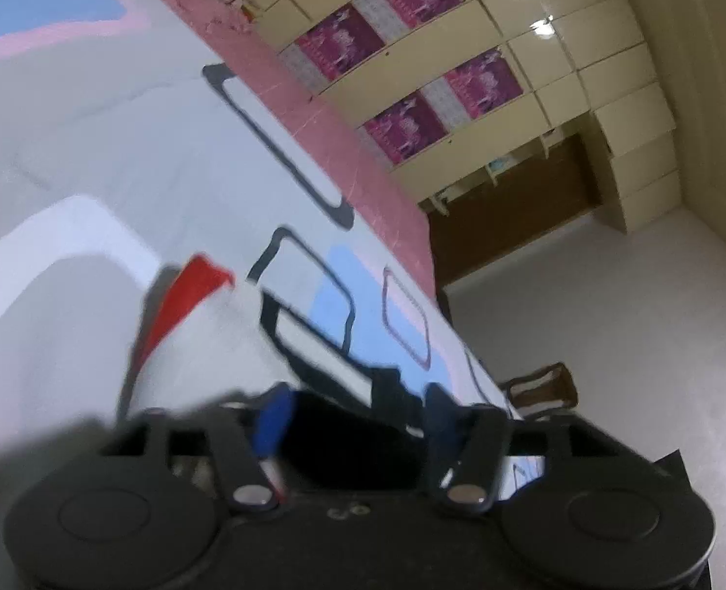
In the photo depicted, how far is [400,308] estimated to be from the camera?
1.385 feet

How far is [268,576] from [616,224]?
11.502 feet

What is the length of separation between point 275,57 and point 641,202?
282.7cm

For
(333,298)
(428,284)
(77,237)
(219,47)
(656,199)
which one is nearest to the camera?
(77,237)

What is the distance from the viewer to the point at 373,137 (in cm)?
221.8

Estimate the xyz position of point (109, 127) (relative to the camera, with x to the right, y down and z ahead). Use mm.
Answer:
(-149, -100, 158)

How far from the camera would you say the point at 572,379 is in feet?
7.058

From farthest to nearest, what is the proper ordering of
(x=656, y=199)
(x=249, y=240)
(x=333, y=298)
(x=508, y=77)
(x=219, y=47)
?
(x=656, y=199), (x=508, y=77), (x=219, y=47), (x=333, y=298), (x=249, y=240)

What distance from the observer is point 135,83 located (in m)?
0.189

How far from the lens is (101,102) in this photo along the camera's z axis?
15.6 cm

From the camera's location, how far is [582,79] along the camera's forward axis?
174.7cm

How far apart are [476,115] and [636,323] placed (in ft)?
5.956

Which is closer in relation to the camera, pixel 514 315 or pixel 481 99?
pixel 481 99

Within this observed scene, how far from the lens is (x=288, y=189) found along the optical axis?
1.050 ft

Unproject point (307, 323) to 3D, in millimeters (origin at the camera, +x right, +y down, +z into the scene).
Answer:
(-38, 19, 248)

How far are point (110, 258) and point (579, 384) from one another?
2.594 metres

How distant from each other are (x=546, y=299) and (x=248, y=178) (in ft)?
9.605

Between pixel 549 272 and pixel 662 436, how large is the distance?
68.35 inches

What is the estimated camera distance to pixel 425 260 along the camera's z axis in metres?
1.628

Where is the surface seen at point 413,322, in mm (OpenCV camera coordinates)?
(62, 34, 441)

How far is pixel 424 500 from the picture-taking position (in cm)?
5.9

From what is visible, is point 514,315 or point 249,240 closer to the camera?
point 249,240
